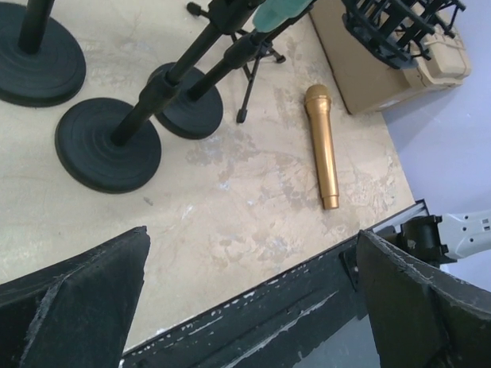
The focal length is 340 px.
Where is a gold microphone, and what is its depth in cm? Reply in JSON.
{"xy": [318, 101], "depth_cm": 62.2}
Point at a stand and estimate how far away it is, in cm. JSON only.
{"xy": [17, 52], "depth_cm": 32.7}
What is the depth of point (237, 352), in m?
0.400
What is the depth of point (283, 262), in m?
0.499
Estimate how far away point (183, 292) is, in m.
0.385
